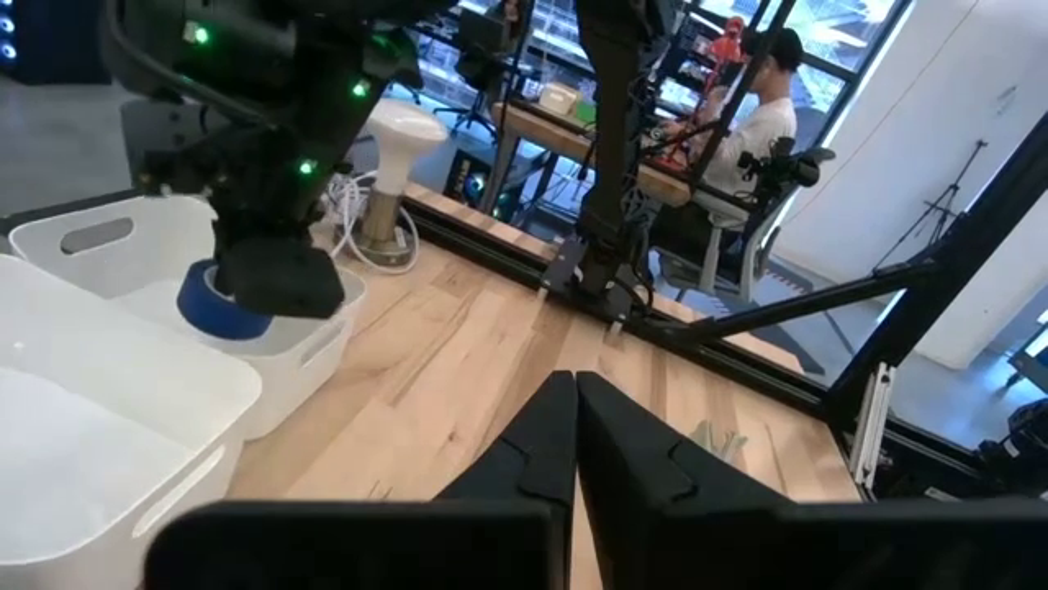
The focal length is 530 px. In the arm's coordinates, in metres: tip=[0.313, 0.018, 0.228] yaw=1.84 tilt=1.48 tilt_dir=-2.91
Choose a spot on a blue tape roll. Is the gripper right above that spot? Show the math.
Blue tape roll: pixel (213, 313)
Where the gripper would land: below the image
Error right in the image ≈ -0.168 m
Error up in the image ≈ 0.217 m
Image right, in the arm's axes = (cos(yaw), sin(yaw)) = (cos(1.84), sin(1.84)) = (-0.266, 0.964)
Image up, in the arm's axes = (-sin(yaw), cos(yaw)) = (-0.964, -0.266)
Move = error right * image right + error up * image up = -0.168 * (-0.266, 0.964) + 0.217 * (-0.964, -0.266) = (-0.164, -0.220) m
Goal = tip + move = (0.313, 0.018) + (-0.164, -0.220) = (0.149, -0.202) m
Distance to move = sqrt((-0.164)^2 + (-0.220)^2) = 0.274 m
Lined up (within 0.02 m)? 0.274 >= 0.02, so no
